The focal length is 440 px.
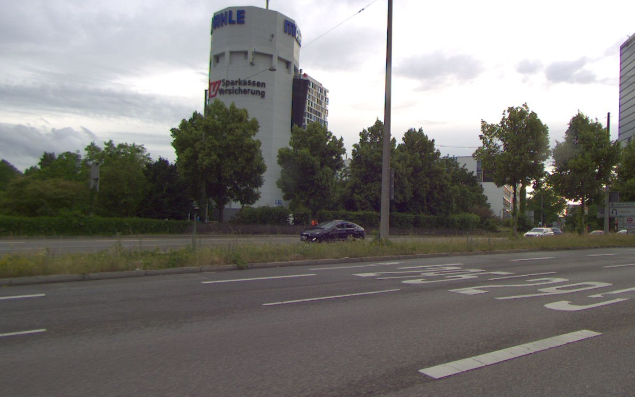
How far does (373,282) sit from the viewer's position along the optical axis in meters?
9.90

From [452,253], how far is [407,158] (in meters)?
39.6

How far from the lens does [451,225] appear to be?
59.0 m

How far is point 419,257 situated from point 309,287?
9.38 m

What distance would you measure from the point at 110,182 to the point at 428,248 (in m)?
24.5

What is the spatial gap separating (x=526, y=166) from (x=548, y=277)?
17289 mm

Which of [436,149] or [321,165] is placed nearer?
[321,165]

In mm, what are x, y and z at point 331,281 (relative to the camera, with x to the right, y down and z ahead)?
(340, 1871, 10338)

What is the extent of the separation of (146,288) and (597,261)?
14767mm

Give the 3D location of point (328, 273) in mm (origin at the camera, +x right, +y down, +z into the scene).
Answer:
(321, 1955, 11937)

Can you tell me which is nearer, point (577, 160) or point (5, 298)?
point (5, 298)

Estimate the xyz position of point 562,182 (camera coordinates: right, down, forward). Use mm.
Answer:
(18942, -1178, 32725)

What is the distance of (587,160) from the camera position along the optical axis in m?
31.1

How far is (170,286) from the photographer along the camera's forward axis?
382 inches

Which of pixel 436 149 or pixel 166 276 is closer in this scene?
pixel 166 276

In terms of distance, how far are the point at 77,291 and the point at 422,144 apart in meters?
51.8

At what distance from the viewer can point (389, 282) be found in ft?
33.1

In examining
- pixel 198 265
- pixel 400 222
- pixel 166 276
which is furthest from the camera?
pixel 400 222

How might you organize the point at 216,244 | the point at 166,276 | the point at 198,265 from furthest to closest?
the point at 216,244
the point at 198,265
the point at 166,276

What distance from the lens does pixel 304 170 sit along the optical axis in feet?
141

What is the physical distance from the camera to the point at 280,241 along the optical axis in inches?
674

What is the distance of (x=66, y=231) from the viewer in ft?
95.1

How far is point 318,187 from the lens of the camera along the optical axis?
42.6 m
